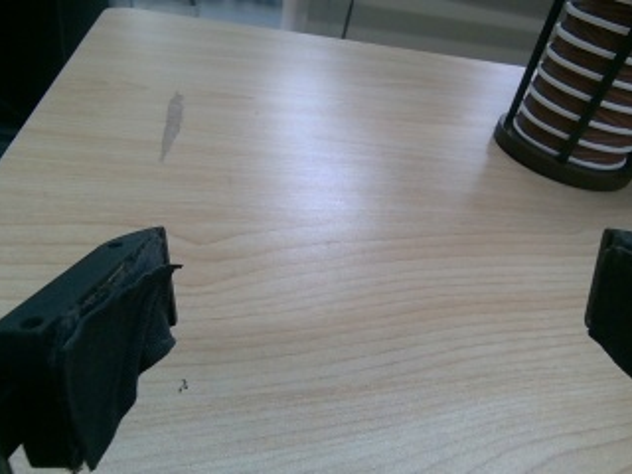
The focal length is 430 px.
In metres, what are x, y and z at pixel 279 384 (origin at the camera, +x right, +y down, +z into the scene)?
(-0.012, 0.049, 0.142)

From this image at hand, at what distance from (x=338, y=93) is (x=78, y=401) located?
1.069 feet

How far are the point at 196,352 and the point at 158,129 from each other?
0.16 meters

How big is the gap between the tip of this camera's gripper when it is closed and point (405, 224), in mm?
117

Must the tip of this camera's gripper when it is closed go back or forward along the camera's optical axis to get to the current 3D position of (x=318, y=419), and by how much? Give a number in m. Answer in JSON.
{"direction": "forward", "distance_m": 0.023}

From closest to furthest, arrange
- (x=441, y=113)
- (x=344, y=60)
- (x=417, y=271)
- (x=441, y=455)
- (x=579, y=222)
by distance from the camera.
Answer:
(x=441, y=455)
(x=417, y=271)
(x=579, y=222)
(x=441, y=113)
(x=344, y=60)

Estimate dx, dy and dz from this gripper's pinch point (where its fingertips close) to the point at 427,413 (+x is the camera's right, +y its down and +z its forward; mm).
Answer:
(22, 57, 31)

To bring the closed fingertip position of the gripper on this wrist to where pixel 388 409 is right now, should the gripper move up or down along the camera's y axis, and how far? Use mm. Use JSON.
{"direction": "down", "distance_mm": 55}

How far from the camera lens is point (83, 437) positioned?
63 mm

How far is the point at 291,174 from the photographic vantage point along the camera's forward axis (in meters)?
0.24

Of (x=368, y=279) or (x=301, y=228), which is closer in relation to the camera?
(x=368, y=279)

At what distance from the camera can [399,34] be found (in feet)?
5.26

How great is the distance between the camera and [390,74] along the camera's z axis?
417 mm

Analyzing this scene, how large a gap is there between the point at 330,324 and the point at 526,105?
0.25m

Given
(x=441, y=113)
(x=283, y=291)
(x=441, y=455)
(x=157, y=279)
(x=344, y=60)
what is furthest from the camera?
(x=344, y=60)

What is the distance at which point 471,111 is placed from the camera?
376 mm

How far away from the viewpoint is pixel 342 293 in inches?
7.00

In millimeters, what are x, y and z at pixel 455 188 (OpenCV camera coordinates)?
(87, -30, 263)

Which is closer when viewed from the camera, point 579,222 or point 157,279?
point 157,279

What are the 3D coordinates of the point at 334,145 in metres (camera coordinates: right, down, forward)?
(0.013, -0.060, 0.280)

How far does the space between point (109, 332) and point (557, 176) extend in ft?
1.02

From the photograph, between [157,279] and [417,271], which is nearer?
[157,279]

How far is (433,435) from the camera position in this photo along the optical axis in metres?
0.14

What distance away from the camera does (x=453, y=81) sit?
0.44 metres

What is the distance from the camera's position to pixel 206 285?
170mm

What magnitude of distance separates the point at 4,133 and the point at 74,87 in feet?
4.17

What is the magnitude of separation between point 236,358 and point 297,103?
225 mm
